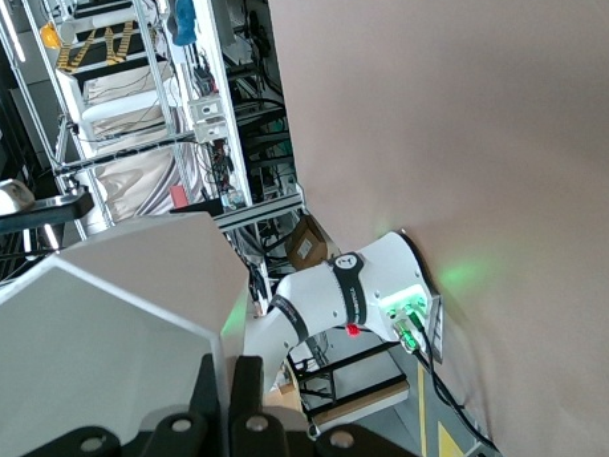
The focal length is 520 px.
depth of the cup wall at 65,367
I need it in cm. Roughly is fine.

17 cm

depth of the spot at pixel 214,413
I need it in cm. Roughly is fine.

13 cm

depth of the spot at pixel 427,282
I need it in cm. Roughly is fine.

92 cm

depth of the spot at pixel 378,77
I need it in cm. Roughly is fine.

86 cm

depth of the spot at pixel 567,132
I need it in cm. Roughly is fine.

51 cm

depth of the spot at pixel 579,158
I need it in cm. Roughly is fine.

51 cm

